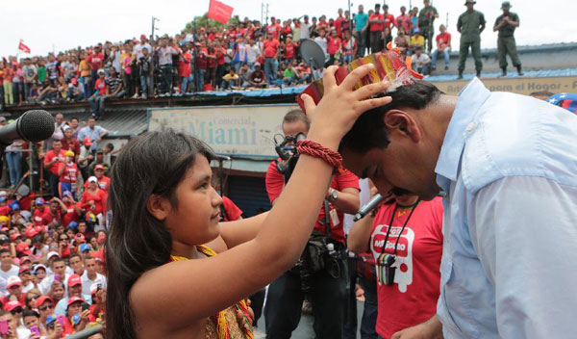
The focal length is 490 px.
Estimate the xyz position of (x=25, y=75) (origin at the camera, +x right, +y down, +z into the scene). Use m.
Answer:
(-11.15, -3.98, 20.66)

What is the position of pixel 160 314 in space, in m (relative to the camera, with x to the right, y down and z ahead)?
(-0.38, 0.43, 1.44)

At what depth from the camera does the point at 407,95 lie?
1354mm

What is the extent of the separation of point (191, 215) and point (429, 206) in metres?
1.89

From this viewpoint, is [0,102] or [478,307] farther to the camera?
[0,102]

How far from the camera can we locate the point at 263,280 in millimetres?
1373

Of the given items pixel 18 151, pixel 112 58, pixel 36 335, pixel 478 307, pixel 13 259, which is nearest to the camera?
pixel 478 307

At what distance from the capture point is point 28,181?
1335 cm

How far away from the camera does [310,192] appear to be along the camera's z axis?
1.30 meters

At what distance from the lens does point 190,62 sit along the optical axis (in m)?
16.6

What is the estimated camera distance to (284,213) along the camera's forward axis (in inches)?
51.3

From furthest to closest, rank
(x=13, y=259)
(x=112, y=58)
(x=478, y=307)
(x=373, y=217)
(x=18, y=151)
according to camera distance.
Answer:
(x=112, y=58)
(x=18, y=151)
(x=13, y=259)
(x=373, y=217)
(x=478, y=307)

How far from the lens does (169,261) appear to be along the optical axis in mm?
1625

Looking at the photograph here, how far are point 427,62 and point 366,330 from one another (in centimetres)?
1118

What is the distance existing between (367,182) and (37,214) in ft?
29.2

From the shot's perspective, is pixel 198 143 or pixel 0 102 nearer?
pixel 198 143

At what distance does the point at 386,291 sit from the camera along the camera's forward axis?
3.03 m

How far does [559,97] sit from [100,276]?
6372 mm

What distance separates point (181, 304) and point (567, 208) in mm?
1029

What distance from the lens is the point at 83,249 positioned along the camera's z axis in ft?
27.1

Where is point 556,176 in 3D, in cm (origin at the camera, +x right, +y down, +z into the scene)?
(51, 1, 93)

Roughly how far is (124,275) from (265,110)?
9933mm
